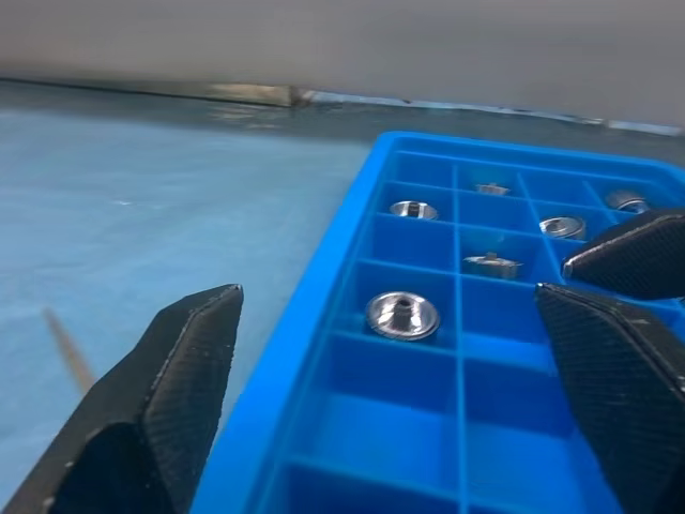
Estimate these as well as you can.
the point at (8, 208) distance to camera: 12.5 in
farthest of the point at (512, 272) and the point at (180, 162): The point at (180, 162)
the point at (226, 226) depth (from camera): 12.1 in
the point at (237, 167) camera distance: 16.2 in
